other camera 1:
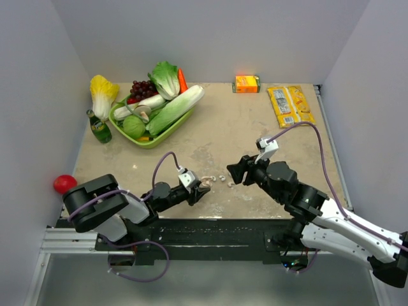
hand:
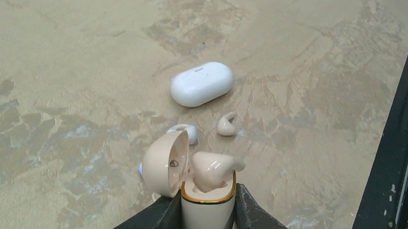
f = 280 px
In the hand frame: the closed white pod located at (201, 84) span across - 37 mm
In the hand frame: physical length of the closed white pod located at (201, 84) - 66 mm
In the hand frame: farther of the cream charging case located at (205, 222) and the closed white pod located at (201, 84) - the closed white pod
